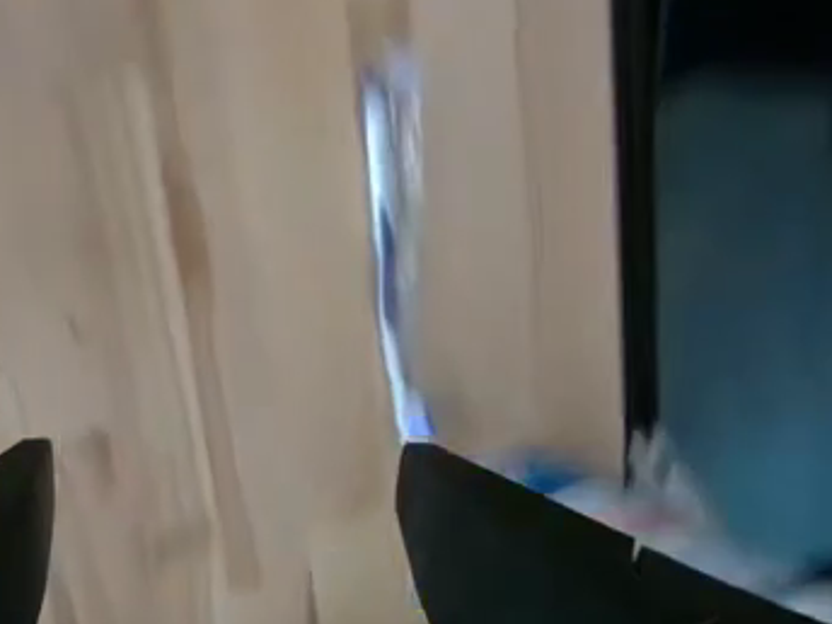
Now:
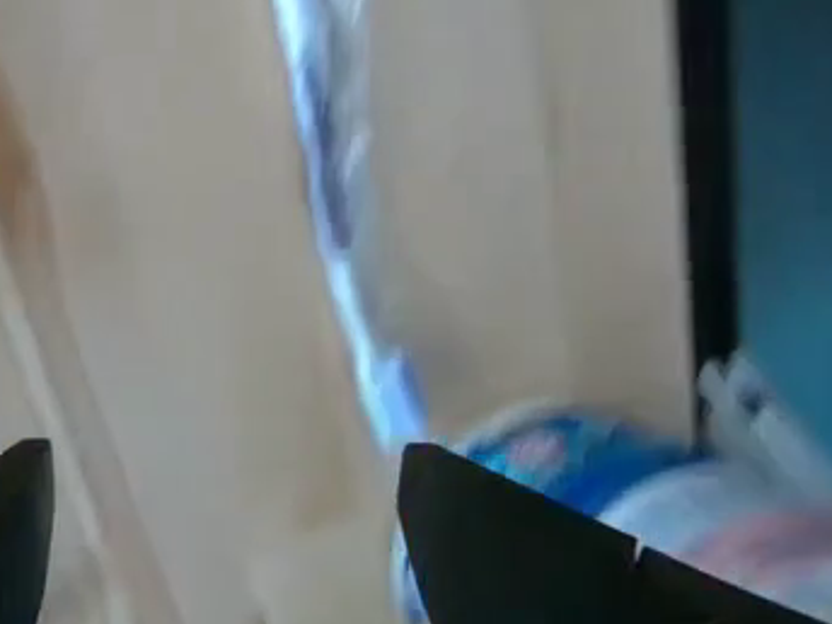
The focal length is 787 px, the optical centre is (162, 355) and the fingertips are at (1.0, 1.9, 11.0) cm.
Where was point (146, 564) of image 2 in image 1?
[241, 524]
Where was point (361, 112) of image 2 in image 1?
[416, 242]
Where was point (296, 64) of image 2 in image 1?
[377, 204]
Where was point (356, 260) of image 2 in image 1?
[401, 335]
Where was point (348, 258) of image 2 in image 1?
[395, 334]
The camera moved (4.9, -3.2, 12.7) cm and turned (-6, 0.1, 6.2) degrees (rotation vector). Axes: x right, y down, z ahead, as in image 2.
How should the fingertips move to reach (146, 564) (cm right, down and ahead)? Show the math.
In image 1: (241, 524)
Lens distortion: small
With the camera's turn undone = (241, 524) rotated by (6, -0.1, -6.2) degrees = (251, 430)
Parallax in y = 430 - 564 = -134 px
Pixels from centre = 430 - 355 = 75 px
Depth = (focal length * move down - pixels from centre * move ahead) / parallax = (787 * (-3.2) - 75 * 12.7) / (-134) = (-2518.4 - 952.5) / (-134) = -3470.9 / (-134) = 25.9 cm
Right of the camera = (x - centre x) * depth / focal length = (146 - 162) * 25.9 / 787 = -0.5 cm
Down from the camera = (y - centre y) * depth / focal length = (564 - 355) * 25.9 / 787 = 6.9 cm
From the fingertips = (right, down, depth) - fingertips = (-0.5, 6.9, 25.9) - (1.0, 1.9, 11.0) = (-1.5, 5.0, 14.9) cm
Would the fingertips close on that exact spot? no
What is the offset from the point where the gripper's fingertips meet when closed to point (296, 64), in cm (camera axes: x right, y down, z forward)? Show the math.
In image 1: (377, 204)
Lens distortion: small
With the camera's turn undone = (377, 204) rotated by (6, -0.1, -6.2) degrees = (359, 94)
Parallax in x = 359 - 296 = 63 px
Pixels from centre = 359 - 162 = 197 px
Depth = (focal length * move right - pixels from centre * move ahead) / parallax = (787 * 4.9 - 197 * 12.7) / 63 = (3856.3 - 2501.9) / 63 = 1354.4 / 63 = 21.5 cm
Right of the camera = (x - centre x) * depth / focal length = (296 - 162) * 21.5 / 787 = 3.7 cm
Down from the camera = (y - centre y) * depth / focal length = (64 - 355) * 21.5 / 787 = -7.9 cm
From the fingertips = (right, down, depth) - fingertips = (3.7, -7.9, 21.5) - (1.0, 1.9, 11.0) = (2.7, -9.8, 10.5) cm
Would the fingertips close on that exact spot? no
